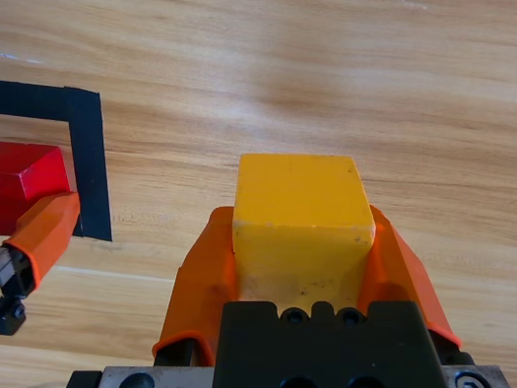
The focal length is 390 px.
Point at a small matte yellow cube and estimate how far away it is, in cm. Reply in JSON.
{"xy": [303, 225], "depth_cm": 11.9}
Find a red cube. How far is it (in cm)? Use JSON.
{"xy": [8, 175], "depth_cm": 19.6}
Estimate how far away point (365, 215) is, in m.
0.123
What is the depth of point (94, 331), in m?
0.305
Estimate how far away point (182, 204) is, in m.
0.248
